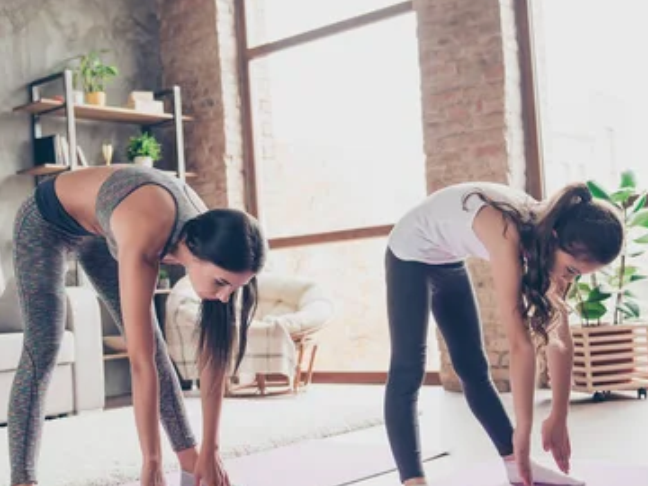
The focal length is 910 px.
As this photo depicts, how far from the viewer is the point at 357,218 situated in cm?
539

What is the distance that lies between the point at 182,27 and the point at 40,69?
1.04 metres

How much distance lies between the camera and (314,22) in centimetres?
571

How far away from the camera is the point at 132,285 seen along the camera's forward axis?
167cm

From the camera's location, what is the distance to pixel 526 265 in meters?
1.84

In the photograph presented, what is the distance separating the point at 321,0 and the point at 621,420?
131 inches

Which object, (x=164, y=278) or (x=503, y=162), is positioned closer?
(x=503, y=162)

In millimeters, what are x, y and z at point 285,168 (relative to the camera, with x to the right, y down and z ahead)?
(-248, -475, 5835)

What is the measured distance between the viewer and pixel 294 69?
5809 millimetres

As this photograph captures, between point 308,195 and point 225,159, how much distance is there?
1.92ft

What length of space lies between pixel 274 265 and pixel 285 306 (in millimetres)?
542

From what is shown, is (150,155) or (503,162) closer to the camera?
(503,162)

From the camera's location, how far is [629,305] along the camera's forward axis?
13.6 ft

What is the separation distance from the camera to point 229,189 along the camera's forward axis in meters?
5.74

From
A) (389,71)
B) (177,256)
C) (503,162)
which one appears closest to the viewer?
(177,256)

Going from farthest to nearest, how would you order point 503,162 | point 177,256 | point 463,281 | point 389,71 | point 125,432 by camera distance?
point 389,71
point 503,162
point 125,432
point 463,281
point 177,256

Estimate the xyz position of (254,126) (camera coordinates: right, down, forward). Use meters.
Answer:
(-0.45, -0.75, 5.89)

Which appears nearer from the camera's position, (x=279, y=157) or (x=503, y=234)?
(x=503, y=234)

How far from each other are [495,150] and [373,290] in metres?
1.20

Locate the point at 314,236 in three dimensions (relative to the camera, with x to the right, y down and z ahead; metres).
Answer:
(-0.06, -0.04, 5.54)

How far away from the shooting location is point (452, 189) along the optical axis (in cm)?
205

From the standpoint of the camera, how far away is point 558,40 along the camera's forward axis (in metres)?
4.75

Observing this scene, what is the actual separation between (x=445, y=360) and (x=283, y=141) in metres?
1.88
